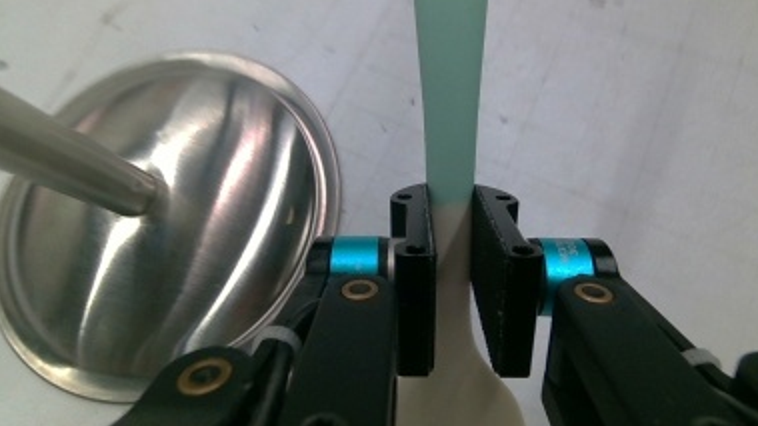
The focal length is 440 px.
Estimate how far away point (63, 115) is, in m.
0.191
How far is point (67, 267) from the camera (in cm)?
16.5
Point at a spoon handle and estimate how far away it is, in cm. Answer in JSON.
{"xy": [35, 149], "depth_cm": 11.6}
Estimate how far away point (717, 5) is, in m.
0.188
